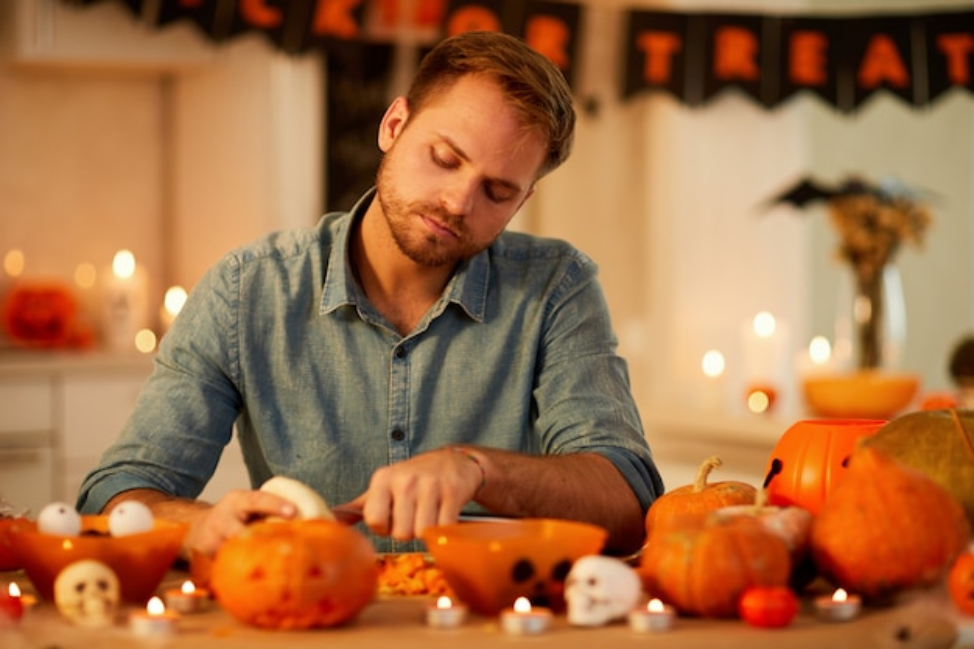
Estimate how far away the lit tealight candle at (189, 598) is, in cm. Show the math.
Endpoints: (163, 596), (209, 596)
True span ~ 4.1 cm
Apparent span = 209 - 163 = 46 px
Focal length ~ 2140 px
Distance from the camera = focal length * true span / apparent span = 2140 * 4.1 / 46 = 190.7 cm
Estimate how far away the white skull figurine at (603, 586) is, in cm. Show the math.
Endpoints: (564, 591), (642, 591)
True span ~ 6.6 cm
Apparent span = 642 - 564 = 78 px
Distance from the camera = focal length * true span / apparent span = 2140 * 6.6 / 78 = 181.1 cm
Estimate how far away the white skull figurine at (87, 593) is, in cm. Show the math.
Endpoints: (87, 559), (87, 627)
True span ~ 5.8 cm
Apparent span = 627 - 559 = 68 px
Distance from the camera = focal length * true span / apparent span = 2140 * 5.8 / 68 = 182.5 cm
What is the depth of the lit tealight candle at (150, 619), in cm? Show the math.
Endpoints: (129, 619), (176, 619)
True span ~ 4.0 cm
Apparent span = 176 - 129 = 47 px
Distance from the camera = focal length * true span / apparent span = 2140 * 4.0 / 47 = 182.1 cm
